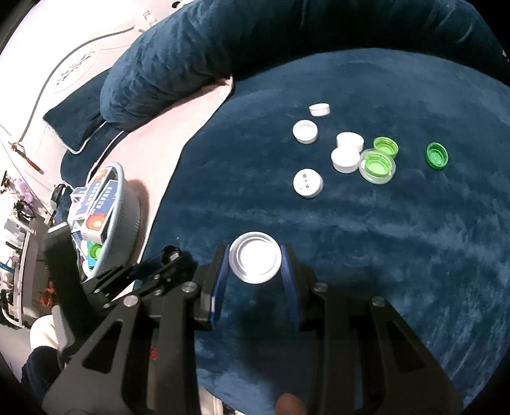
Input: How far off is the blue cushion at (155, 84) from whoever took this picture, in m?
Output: about 0.403 meters
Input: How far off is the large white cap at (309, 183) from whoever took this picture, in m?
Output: about 0.186 meters
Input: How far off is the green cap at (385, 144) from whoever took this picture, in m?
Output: about 0.176 meters
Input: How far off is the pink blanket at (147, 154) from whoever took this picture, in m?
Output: about 0.393 meters
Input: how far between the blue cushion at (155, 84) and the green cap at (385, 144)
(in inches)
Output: about 21.7 inches
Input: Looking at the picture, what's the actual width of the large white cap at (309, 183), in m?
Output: about 0.031 meters
